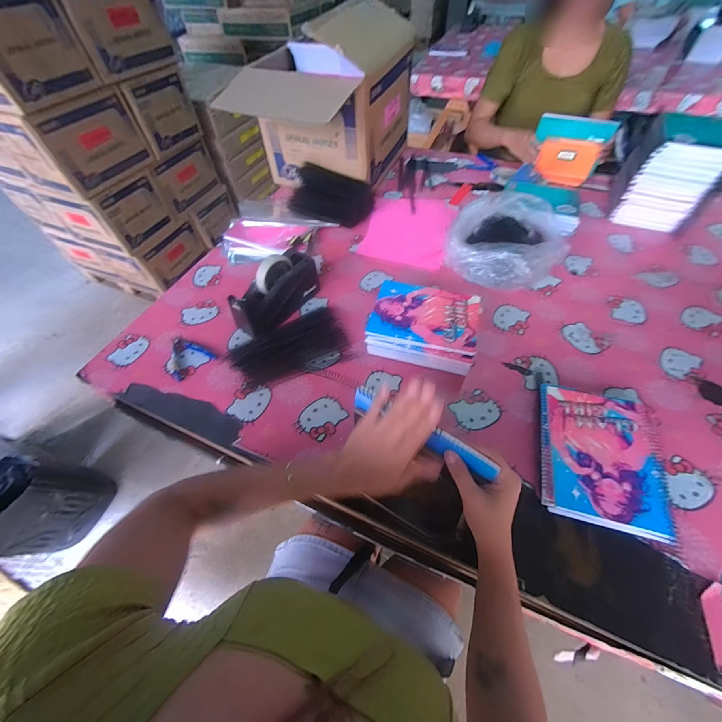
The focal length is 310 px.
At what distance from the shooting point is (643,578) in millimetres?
419

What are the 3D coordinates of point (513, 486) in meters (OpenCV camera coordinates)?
(0.179, 0.147, 0.363)

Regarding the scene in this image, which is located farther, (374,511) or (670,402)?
(670,402)

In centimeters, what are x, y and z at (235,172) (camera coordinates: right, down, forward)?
(-89.7, -135.5, 222.5)

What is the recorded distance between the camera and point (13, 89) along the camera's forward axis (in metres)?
1.160

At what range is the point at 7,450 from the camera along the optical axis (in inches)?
46.62

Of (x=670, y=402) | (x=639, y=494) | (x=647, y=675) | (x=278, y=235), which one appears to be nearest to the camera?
(x=639, y=494)

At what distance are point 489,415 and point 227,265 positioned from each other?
735 mm

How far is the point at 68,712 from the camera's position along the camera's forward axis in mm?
157

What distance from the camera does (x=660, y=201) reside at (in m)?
0.805

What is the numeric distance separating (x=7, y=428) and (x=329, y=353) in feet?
6.449

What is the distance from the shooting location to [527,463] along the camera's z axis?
0.506 m

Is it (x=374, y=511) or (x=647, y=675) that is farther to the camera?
(x=647, y=675)

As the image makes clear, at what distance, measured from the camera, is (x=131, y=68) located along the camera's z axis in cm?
143.3

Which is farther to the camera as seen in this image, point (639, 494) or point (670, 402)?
point (670, 402)

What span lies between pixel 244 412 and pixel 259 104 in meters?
0.868

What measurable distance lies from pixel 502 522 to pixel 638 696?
133.6 centimetres

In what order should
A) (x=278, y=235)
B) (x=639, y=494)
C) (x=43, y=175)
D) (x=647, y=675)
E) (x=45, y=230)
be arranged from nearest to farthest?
1. (x=639, y=494)
2. (x=278, y=235)
3. (x=647, y=675)
4. (x=43, y=175)
5. (x=45, y=230)

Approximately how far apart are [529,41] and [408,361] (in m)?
1.160

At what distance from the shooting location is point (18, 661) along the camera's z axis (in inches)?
6.54

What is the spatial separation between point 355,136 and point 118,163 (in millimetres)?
1386

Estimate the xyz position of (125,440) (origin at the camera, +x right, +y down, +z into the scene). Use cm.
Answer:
(-113.6, 38.4, 149.6)

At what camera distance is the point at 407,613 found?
0.533 m
